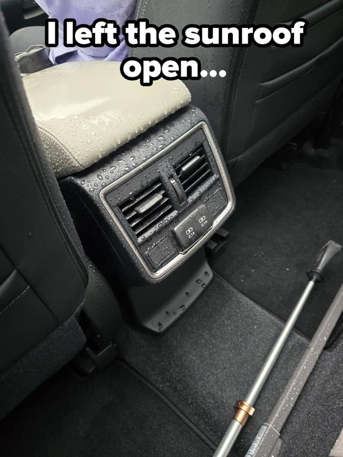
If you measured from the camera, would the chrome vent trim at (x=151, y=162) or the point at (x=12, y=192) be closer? the point at (x=12, y=192)
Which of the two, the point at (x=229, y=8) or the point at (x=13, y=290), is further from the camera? the point at (x=229, y=8)
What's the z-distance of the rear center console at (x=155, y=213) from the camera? 713 millimetres
